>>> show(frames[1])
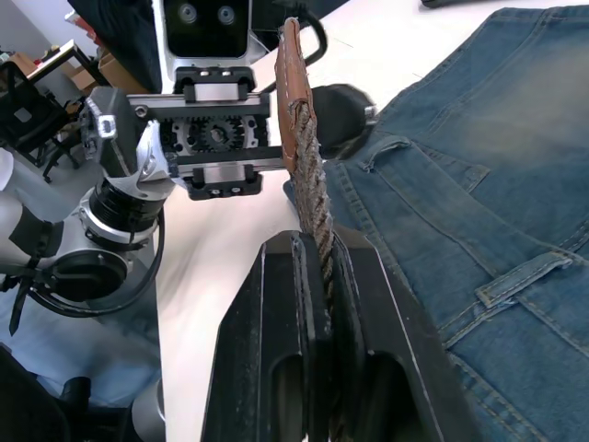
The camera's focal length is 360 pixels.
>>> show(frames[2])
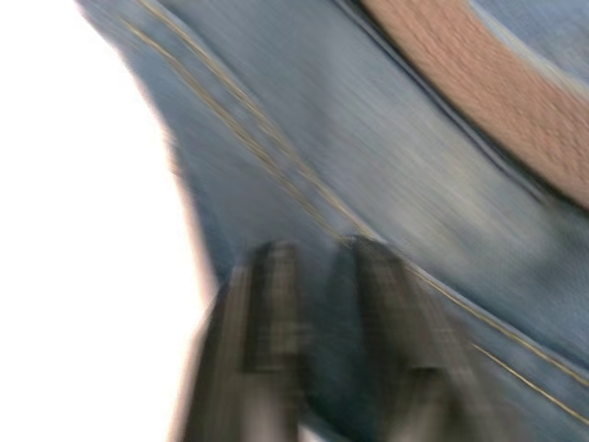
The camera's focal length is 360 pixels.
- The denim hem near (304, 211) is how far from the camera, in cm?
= 10.3
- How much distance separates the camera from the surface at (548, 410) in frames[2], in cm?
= 9.2
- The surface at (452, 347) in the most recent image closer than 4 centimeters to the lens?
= No.
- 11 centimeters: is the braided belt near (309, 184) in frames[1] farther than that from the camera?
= No.
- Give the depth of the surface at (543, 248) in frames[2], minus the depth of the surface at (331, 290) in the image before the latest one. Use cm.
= 3.4
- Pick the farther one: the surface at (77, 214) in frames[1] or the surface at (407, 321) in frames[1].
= surface at (77, 214) in frames[1]
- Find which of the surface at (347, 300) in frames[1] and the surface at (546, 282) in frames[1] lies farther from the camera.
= surface at (546, 282) in frames[1]
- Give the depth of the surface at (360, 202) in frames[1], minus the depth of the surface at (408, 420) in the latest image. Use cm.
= 25.4
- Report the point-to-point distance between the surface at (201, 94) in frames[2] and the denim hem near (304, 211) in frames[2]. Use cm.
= 4.5
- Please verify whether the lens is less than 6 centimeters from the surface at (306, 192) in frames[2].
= No.
